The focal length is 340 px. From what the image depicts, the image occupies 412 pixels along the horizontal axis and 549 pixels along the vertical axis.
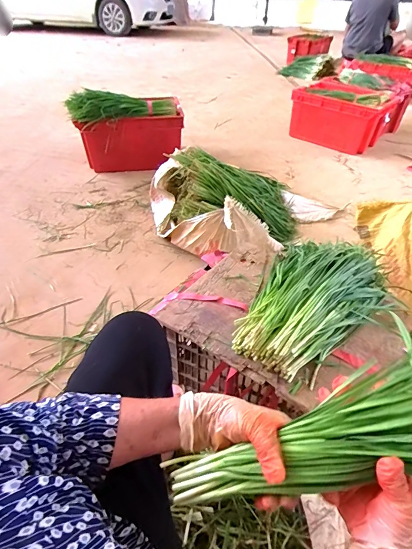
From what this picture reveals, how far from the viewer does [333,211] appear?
1730 millimetres

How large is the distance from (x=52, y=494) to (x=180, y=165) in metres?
1.405

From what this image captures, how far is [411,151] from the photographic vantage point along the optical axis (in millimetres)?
2318

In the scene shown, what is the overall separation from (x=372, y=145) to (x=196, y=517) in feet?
8.219

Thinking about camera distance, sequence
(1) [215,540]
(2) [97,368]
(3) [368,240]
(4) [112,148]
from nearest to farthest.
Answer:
(2) [97,368] → (1) [215,540] → (3) [368,240] → (4) [112,148]

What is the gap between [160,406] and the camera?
1.370 feet

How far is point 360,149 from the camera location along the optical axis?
89.90 inches

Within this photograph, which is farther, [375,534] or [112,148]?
[112,148]

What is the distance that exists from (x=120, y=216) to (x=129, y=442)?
147.0 cm

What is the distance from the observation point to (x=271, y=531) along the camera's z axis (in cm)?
69.7

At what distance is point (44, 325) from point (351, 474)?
112.8cm

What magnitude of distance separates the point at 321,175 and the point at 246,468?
2.000 m

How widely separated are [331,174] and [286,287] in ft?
5.191

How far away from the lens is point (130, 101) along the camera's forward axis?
1852 millimetres

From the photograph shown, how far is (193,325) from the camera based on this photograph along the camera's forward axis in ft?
2.563

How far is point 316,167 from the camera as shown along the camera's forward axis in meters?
2.137

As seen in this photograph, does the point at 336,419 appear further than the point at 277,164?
No

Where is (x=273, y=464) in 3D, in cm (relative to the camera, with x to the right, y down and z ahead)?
(6.9, 19.3, 34.3)

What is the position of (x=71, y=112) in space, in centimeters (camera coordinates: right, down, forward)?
(-72.8, -87.8, 184.3)

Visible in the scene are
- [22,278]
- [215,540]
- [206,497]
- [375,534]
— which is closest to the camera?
[375,534]

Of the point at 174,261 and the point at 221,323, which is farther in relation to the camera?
the point at 174,261

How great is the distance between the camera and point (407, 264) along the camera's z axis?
1.132 meters

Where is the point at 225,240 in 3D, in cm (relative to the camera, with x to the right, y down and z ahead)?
(7.6, -13.3, 131.3)
